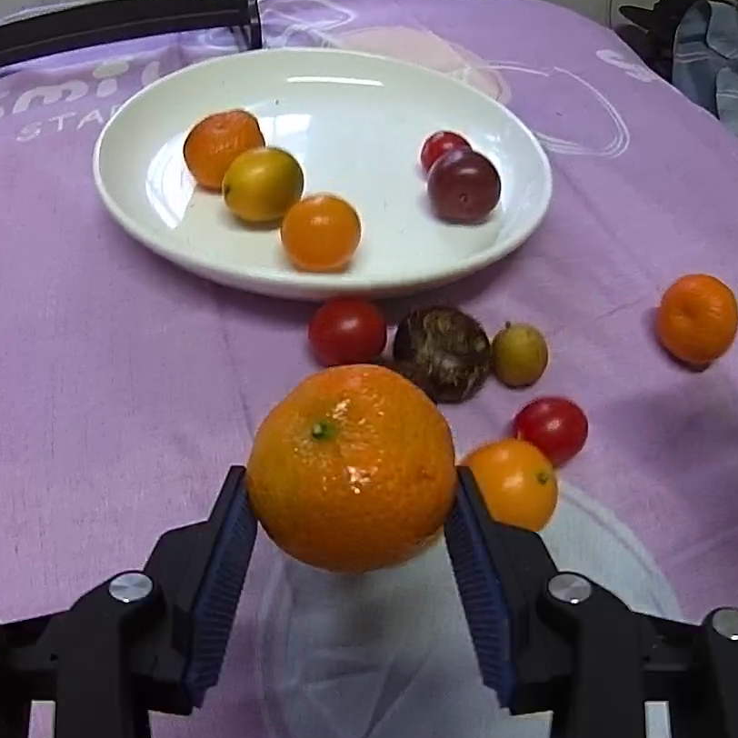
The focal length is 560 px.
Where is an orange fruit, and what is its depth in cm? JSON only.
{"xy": [354, 474], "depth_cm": 10.0}
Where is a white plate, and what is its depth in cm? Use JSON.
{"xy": [354, 117], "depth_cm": 35.9}
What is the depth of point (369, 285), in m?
0.22
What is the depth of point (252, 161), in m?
0.25
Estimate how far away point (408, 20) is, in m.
0.47
